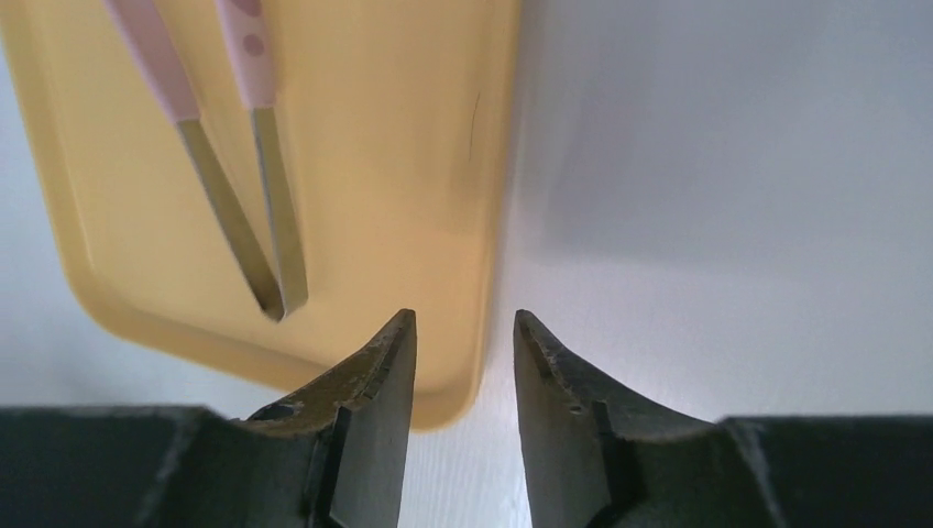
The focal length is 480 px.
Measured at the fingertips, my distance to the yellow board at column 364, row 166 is seven centimetres.
